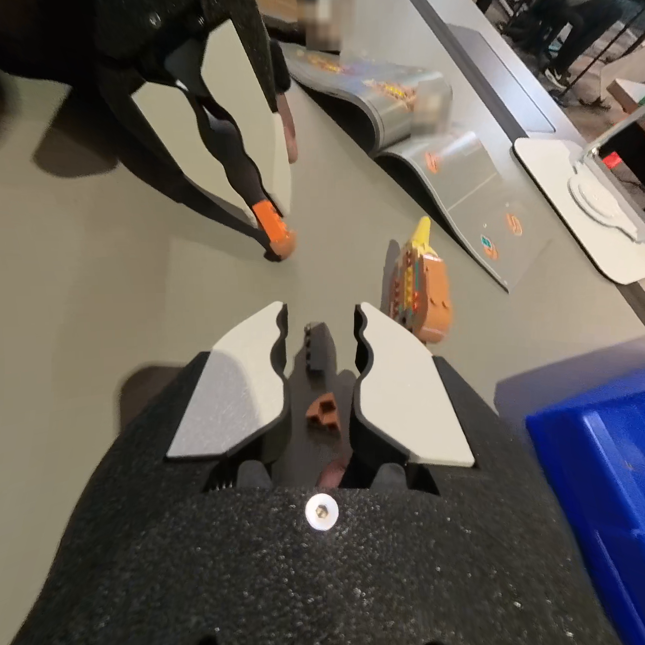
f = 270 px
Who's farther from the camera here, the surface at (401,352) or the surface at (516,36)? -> surface at (516,36)
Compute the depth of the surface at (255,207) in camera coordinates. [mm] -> 174
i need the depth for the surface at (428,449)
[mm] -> 65
